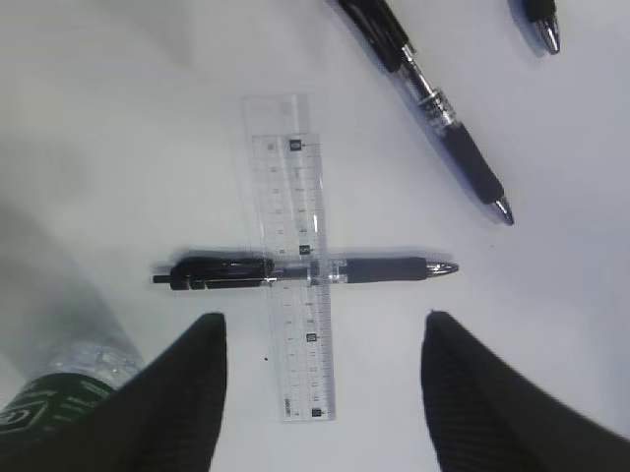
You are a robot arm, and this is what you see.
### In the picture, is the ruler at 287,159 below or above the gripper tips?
above

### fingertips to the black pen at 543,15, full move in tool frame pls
0.089 m right; 0.079 m up; 0.114 m forward

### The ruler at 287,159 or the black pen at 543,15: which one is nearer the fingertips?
ruler

